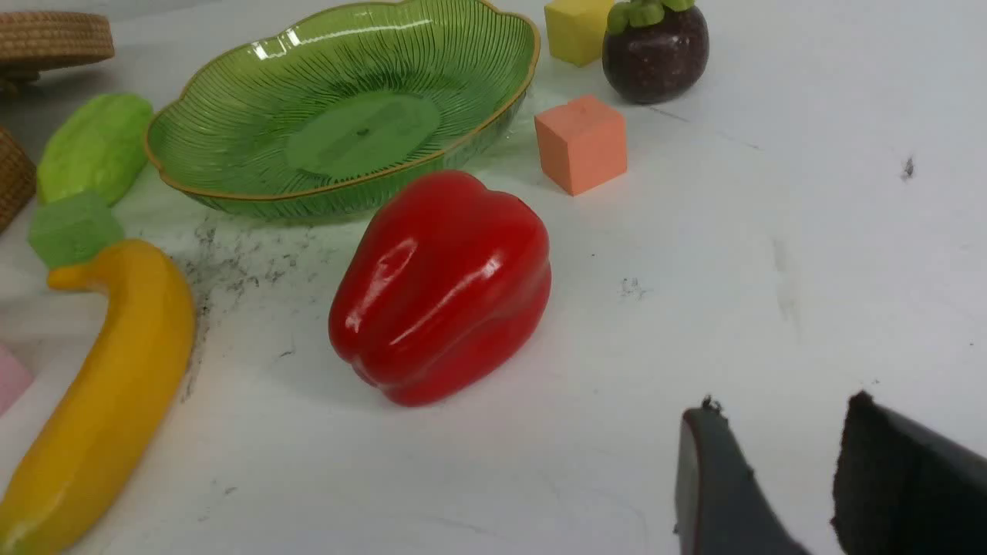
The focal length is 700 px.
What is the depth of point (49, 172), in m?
0.42
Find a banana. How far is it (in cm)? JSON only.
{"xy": [80, 461], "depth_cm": 26.4}
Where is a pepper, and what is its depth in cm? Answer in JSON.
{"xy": [440, 301], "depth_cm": 25.3}
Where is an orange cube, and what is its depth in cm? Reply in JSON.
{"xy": [581, 128], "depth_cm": 36.2}
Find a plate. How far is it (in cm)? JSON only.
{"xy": [351, 105], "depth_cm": 50.4}
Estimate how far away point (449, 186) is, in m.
0.28
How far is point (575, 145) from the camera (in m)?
0.36
